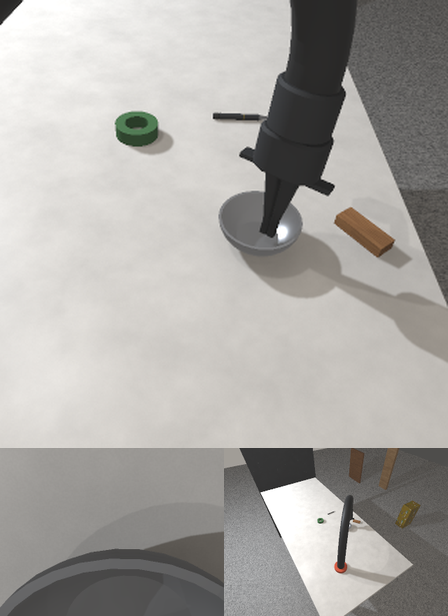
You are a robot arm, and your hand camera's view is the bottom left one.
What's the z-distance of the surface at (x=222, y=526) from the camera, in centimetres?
I'd estimate 12.8 cm.
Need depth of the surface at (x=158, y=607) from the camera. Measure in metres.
Roughly 0.138 m from the viewpoint.
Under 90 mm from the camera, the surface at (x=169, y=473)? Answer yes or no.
no
